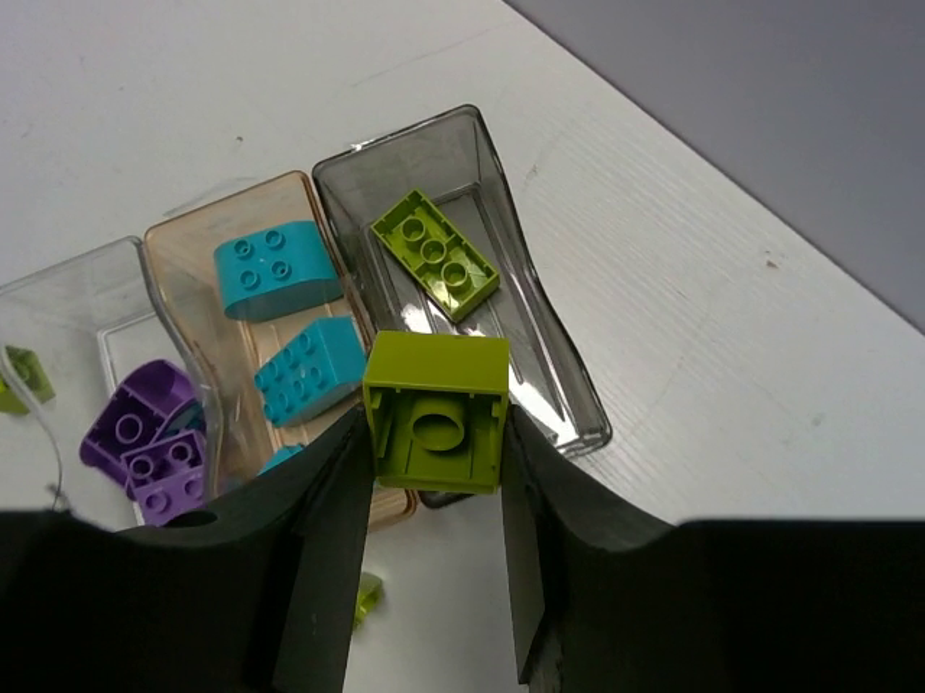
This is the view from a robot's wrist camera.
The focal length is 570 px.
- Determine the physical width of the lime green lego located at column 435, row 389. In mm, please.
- roughly 31 mm
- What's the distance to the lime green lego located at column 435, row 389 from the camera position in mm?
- roughly 121 mm
